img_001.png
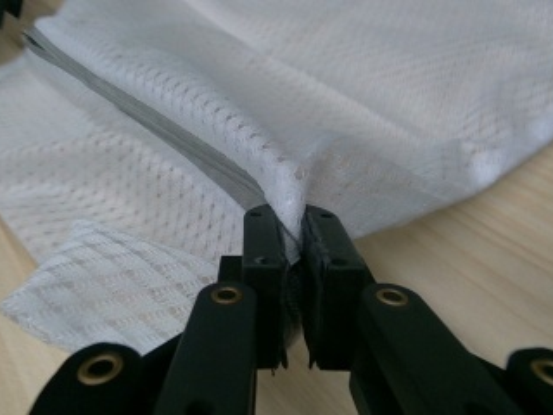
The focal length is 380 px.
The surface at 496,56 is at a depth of 18.8 centimetres.
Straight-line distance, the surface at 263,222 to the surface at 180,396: 5.1 centimetres.
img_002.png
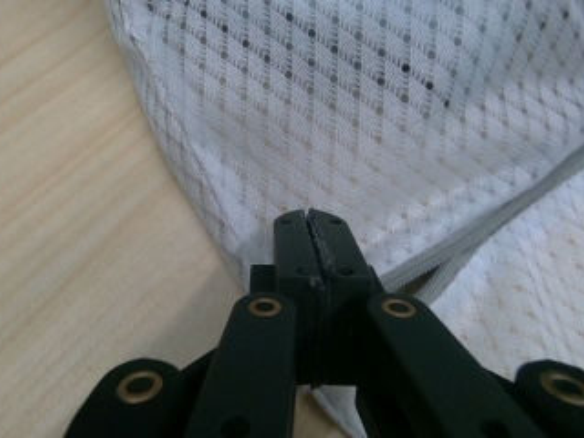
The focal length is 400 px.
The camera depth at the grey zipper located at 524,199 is 11.0 centimetres.
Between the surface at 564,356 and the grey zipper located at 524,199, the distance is 4.0 centimetres.
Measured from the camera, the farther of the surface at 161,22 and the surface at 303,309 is the surface at 161,22.
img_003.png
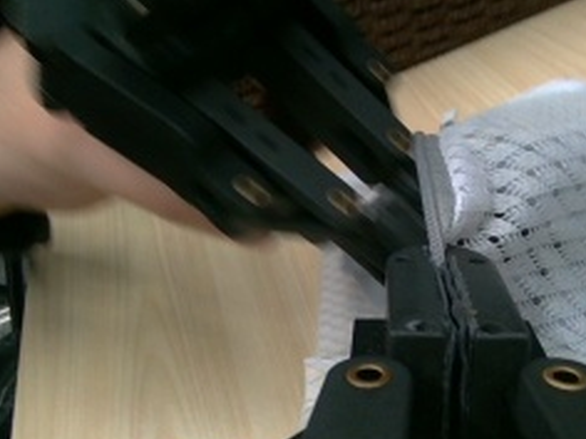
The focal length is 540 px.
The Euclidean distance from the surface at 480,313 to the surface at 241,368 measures 18.4 centimetres.
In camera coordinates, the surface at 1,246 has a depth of 26.0 centimetres.
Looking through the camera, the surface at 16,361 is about 40.4 centimetres away.
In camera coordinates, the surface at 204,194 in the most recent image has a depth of 13.3 centimetres.
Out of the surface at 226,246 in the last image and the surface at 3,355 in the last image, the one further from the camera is the surface at 3,355 in the last image.
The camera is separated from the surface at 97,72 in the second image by 13.6 centimetres.
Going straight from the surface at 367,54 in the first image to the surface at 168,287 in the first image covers 15.7 centimetres.
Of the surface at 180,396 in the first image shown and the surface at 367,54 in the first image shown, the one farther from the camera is the surface at 367,54 in the first image shown.
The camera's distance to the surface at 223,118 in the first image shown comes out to 14.7 centimetres.
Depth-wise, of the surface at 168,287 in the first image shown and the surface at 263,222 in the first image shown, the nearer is the surface at 263,222 in the first image shown.
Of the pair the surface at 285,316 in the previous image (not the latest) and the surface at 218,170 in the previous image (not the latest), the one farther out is the surface at 218,170 in the previous image (not the latest).
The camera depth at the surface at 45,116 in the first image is 21.0 centimetres.
